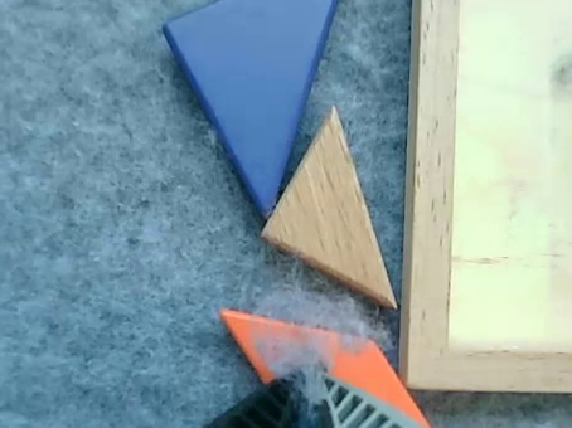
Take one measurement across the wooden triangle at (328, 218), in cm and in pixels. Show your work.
Actual size ≈ 2.3 cm
Edge pixels: (265, 238), (366, 207)
Size in pixels = √((366 − 265)² + (238 − 207)²) = 106 px
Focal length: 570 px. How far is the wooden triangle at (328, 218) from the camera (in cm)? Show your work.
Depth = focal length × actual size / size in pixels = 570 × 2.3 / 106 = 12.4 cm
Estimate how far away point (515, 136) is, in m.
0.14
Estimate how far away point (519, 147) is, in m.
0.14
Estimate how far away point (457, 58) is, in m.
0.13
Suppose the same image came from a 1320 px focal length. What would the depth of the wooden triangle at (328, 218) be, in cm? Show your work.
Depth = focal length × actual size / size in pixels = 1320 × 2.3 / 106 = 28.6 cm
